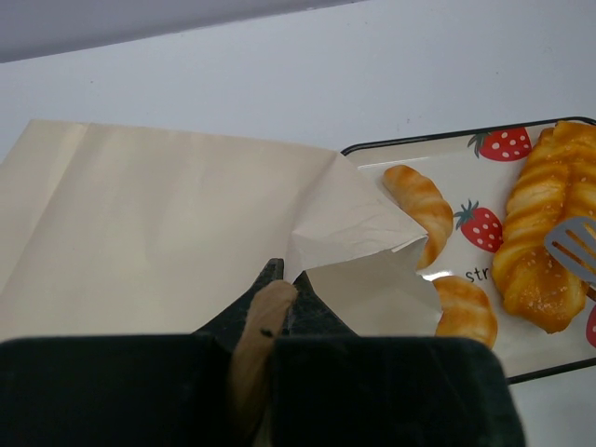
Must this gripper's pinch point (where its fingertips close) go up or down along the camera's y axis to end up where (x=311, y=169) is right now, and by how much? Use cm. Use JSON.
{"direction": "up", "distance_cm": 8.1}

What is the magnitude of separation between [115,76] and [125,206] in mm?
173

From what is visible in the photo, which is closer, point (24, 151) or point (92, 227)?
point (92, 227)

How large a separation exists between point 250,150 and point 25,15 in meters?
0.28

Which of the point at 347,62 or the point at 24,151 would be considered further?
the point at 347,62

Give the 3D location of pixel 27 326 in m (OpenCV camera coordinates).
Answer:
(-0.232, 0.083, 0.306)

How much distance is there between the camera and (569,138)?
39.2 centimetres

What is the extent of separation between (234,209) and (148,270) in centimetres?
10.0

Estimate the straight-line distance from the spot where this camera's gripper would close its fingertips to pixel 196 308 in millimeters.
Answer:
214

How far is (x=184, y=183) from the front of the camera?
1.243 ft

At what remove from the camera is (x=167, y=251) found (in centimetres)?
34.8

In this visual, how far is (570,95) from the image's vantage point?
459 mm

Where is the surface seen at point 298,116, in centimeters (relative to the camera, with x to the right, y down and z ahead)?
(-0.3, -13.0, 42.4)

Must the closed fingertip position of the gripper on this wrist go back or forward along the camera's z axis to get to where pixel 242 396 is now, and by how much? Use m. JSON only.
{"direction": "back", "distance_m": 0.095}

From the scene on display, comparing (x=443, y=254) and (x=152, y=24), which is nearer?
(x=443, y=254)

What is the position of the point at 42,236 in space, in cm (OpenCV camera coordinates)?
(-24.3, 0.7, 33.9)

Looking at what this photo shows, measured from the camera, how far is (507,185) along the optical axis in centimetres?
41.2

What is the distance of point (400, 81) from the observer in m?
0.45

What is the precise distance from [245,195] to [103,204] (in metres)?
0.14

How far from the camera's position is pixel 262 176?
15.36 inches

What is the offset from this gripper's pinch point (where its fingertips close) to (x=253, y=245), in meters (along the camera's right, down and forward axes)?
(-0.040, 0.000, 0.208)

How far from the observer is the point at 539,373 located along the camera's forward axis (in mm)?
339

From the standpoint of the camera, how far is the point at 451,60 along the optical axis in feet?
1.53

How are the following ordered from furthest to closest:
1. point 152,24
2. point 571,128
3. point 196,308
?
point 152,24 → point 571,128 → point 196,308

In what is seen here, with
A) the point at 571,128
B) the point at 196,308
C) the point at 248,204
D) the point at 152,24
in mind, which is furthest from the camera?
the point at 152,24

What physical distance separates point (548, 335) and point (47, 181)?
0.53 metres

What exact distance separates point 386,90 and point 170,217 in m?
0.29
